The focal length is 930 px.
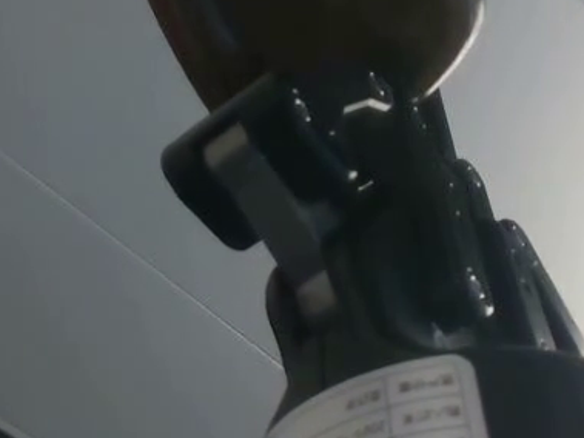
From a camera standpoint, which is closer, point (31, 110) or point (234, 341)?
point (31, 110)

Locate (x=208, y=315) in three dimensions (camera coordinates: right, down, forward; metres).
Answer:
(-0.141, 0.163, 1.582)

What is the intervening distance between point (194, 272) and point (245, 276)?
8.4 cm

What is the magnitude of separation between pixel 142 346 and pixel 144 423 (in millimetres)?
164

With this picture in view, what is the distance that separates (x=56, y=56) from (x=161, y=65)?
0.499ft

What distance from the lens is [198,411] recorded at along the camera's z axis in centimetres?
167.1

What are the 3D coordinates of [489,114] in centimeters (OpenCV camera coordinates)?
(31.4, -16.6, 150.3)

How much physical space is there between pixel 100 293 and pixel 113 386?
0.188 metres

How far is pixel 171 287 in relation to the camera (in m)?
1.552

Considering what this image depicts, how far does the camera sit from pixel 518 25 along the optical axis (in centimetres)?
144.3

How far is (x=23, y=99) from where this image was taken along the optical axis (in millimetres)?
1391

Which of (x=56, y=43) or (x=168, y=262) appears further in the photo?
(x=168, y=262)

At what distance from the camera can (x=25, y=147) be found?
1.426 m

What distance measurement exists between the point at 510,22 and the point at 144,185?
2.027ft

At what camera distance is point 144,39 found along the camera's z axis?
1358 millimetres

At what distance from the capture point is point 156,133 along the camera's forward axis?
1424 mm

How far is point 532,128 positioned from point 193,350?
2.220ft

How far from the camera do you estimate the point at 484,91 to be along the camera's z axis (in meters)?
1.483

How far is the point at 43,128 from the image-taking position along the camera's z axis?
4.640 feet

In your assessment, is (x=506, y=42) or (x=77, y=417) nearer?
(x=506, y=42)

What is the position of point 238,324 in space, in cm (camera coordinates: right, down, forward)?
(-9.2, 18.0, 159.1)
